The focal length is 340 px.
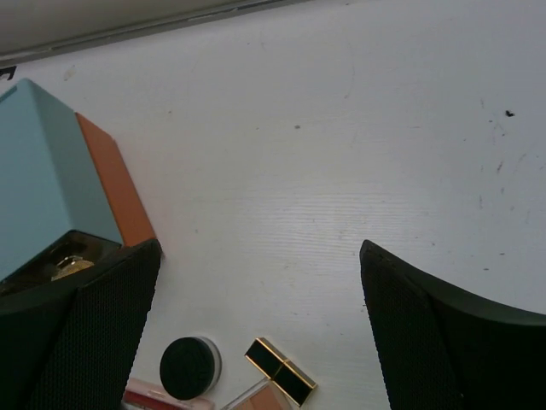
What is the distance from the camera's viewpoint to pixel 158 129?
1.665ft

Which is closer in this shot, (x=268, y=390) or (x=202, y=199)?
(x=268, y=390)

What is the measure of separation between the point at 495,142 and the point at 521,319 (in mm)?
366

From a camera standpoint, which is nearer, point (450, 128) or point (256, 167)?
point (450, 128)

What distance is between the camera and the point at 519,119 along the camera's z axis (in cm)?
36.0

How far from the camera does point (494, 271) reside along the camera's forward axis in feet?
1.061

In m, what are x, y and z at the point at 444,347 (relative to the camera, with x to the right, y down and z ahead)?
(0.039, 0.031, 0.076)

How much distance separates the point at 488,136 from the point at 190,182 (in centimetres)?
36.6

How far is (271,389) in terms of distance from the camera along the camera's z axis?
34.3 centimetres

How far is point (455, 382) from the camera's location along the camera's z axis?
7.2cm

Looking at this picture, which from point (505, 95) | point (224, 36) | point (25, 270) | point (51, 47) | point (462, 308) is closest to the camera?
point (462, 308)

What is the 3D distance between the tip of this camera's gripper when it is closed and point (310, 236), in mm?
244

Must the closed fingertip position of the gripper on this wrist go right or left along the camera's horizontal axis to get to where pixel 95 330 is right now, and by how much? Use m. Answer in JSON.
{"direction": "left", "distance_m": 0.045}

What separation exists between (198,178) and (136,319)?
1.149 feet

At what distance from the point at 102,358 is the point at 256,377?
0.292m

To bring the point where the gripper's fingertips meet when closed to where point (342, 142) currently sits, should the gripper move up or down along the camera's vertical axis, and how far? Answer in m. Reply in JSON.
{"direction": "up", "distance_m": 0.100}

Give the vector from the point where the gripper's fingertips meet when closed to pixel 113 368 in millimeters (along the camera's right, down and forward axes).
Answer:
(-45, 34, -44)

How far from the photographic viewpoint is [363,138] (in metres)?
0.406

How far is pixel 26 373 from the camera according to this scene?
6.9 cm

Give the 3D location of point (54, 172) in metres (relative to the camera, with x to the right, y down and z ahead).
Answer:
(-0.221, -0.038, 0.333)

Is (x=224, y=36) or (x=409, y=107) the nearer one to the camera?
(x=409, y=107)

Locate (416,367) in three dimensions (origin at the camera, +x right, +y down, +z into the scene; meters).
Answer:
(0.039, 0.043, 0.090)

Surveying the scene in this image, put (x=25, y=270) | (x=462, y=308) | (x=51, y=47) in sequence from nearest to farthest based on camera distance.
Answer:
(x=462, y=308) → (x=25, y=270) → (x=51, y=47)

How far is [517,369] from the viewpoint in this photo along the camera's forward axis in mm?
56

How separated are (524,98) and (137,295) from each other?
43.6 cm

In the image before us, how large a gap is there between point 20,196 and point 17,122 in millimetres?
99

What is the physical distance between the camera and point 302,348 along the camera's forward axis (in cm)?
35.2
